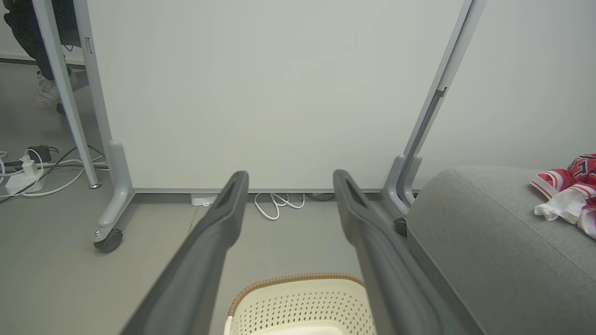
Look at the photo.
What's the camera depth reading for point (406, 77), in centimetres? Return JSON.
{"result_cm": 71.2}
At what distance from the camera does the cream basket at (298, 302) appear, in centimetres? Return JSON.
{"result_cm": 47.7}
Depth of point (448, 244) minus depth of the grey seat at (484, 251), in centimetres? Return JSON.
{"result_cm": 8.7}
depth check: point (527, 135) vs point (138, 49), which is farther
Return JSON.
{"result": "point (527, 135)"}
What's the camera's distance to point (240, 85), in centimetres? Return JSON.
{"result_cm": 62.9}
Give the depth of point (152, 251) relative to the camera. In centimetres, please. Return JSON.
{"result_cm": 62.1}
What's the distance from my viewpoint to point (247, 81), in centimetres? Return JSON.
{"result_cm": 62.6}
